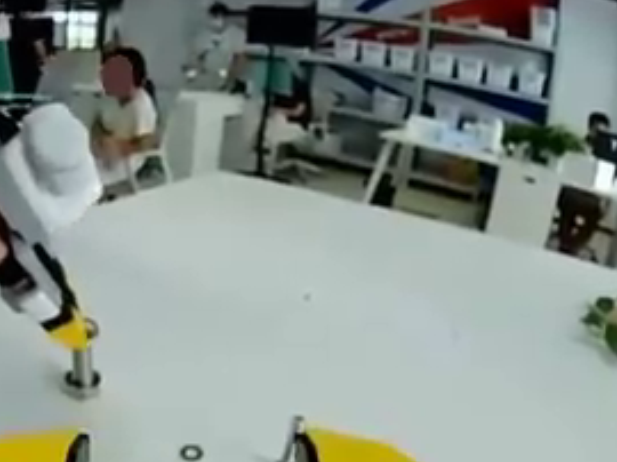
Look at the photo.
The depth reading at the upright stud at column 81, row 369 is 1.3 ft.
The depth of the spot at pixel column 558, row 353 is 2.1 ft.
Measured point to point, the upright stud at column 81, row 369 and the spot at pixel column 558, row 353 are 2.1 ft apart.
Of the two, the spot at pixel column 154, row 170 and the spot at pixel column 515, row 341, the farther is the spot at pixel column 154, row 170.
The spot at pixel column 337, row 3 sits 17.1 ft from the camera.
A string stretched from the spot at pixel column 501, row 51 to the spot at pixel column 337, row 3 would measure 6.4 ft.
